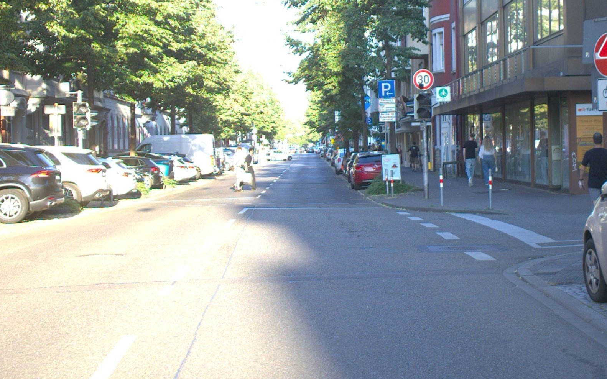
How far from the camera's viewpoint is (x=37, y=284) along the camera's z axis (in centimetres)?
1484

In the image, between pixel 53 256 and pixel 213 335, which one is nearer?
pixel 213 335

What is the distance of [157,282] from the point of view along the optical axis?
14.9 metres

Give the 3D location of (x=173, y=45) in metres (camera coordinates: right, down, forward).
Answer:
(-4.86, -5.35, 49.19)

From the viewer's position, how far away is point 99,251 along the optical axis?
19.5 metres

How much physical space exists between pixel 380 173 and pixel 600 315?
132 ft

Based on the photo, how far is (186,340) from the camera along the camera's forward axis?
1027cm

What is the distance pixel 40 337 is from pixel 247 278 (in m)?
4.87

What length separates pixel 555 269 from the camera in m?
15.6

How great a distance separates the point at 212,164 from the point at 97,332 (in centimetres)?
6497

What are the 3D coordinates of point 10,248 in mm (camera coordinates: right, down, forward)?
(-4467, 897, 20090)

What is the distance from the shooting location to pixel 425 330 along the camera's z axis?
35.7 feet

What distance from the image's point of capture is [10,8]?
3247 centimetres

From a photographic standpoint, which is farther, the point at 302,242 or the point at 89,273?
the point at 302,242

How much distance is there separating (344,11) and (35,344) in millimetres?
36862

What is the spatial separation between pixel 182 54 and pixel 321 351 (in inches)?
1721

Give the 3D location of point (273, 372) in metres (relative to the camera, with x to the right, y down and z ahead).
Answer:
(-0.20, 1.23, 8.87)

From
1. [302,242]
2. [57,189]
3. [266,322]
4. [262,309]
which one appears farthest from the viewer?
[57,189]

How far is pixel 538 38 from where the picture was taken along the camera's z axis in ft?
139

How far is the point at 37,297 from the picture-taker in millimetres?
13436

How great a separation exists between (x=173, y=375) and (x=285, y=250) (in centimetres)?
1036

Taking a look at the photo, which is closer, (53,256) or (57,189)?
(53,256)

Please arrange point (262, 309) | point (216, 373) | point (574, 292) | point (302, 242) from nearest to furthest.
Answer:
1. point (216, 373)
2. point (262, 309)
3. point (574, 292)
4. point (302, 242)
